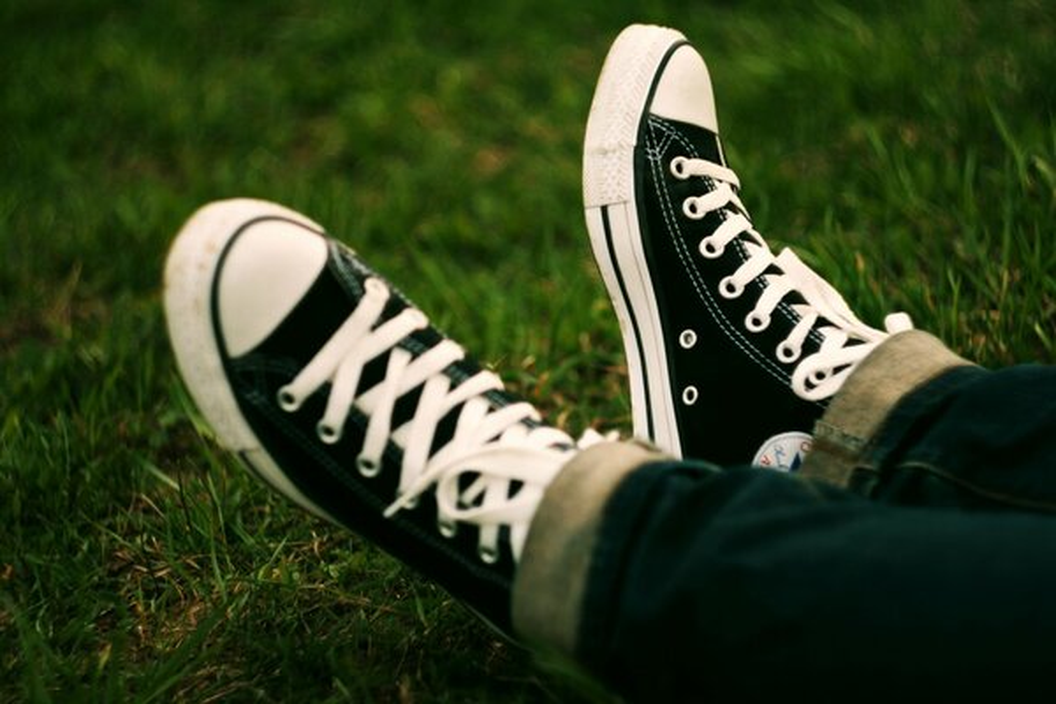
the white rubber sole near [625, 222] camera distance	809mm
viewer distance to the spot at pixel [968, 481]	627mm
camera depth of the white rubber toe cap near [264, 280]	697mm
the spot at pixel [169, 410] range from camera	895mm
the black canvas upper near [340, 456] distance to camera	698mm
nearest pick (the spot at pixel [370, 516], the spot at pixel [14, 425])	The spot at pixel [370, 516]
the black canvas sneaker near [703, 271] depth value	786mm
